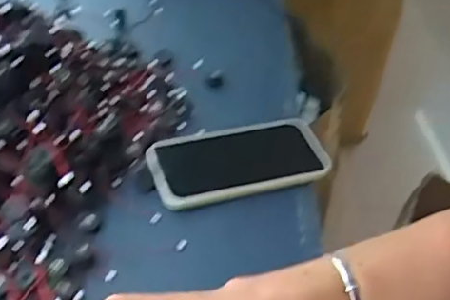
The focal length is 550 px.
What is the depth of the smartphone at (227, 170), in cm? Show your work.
Edge pixels: (153, 180), (320, 142)
Actual size parallel to the image plane ≈ 16.3 cm
Size in the image = √((320 − 153)² + (180 − 142)²) = 171 px
Distance from the camera = focal length × actual size / size in the image = 550 × 16.3 / 171 = 52.4 cm
